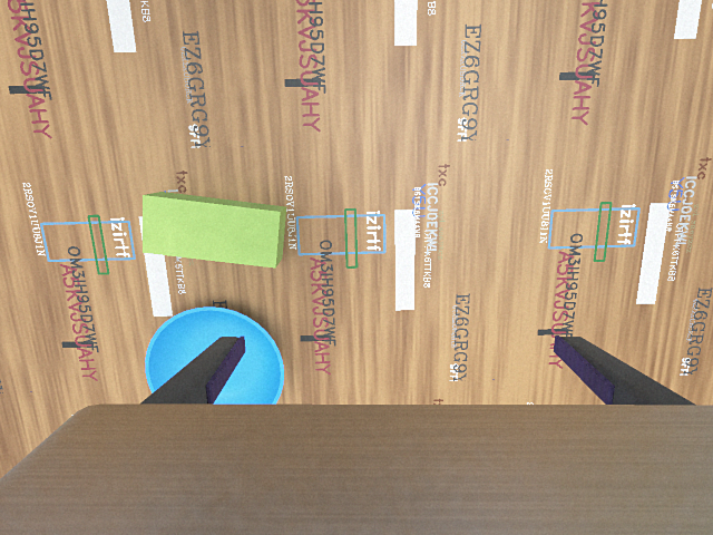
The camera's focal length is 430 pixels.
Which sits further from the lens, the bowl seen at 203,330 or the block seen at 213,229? It would be the bowl.
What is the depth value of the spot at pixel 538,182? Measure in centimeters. Somewhere near 34.4 centimeters.
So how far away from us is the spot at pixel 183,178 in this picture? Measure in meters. 0.341 meters or so.
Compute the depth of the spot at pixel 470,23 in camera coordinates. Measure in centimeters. The spot at pixel 470,23 sits about 31.5 centimeters away.
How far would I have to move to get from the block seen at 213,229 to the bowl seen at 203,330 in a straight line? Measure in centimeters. Straight line: 9.8 centimeters.
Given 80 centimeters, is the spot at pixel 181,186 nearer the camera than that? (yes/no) Yes.
